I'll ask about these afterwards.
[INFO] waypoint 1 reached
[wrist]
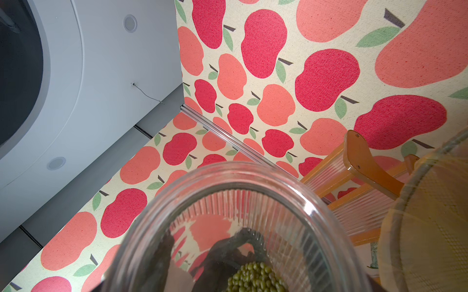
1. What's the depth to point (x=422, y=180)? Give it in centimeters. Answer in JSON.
{"value_cm": 19.5}
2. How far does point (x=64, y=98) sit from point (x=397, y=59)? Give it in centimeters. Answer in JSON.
{"value_cm": 204.4}
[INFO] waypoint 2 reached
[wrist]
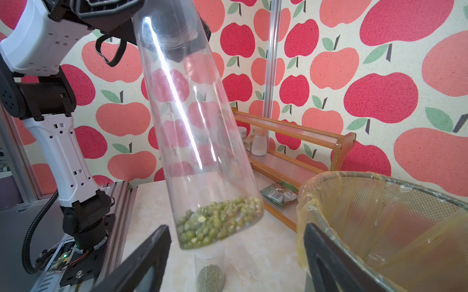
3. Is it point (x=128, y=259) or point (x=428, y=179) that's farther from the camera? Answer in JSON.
{"value": "point (x=428, y=179)"}
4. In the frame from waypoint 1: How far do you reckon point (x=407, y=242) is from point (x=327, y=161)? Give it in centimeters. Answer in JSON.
{"value_cm": 22.0}
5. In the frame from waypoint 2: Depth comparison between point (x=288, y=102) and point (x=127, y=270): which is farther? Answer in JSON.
{"value": "point (x=288, y=102)"}
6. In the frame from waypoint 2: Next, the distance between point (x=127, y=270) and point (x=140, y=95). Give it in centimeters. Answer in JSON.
{"value_cm": 74.2}
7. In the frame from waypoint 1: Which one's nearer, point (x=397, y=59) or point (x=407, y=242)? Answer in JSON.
{"value": "point (x=407, y=242)"}
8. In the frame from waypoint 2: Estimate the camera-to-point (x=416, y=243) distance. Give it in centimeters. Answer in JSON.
{"value_cm": 27.5}
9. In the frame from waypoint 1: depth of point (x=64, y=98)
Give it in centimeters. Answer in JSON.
{"value_cm": 136.1}
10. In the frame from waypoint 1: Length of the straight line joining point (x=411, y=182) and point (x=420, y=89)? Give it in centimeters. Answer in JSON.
{"value_cm": 28.8}
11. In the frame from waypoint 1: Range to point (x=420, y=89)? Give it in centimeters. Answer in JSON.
{"value_cm": 35.6}
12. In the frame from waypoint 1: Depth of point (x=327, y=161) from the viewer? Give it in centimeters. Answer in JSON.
{"value_cm": 38.6}
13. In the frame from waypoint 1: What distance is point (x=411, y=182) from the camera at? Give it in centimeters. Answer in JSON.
{"value_cm": 19.9}
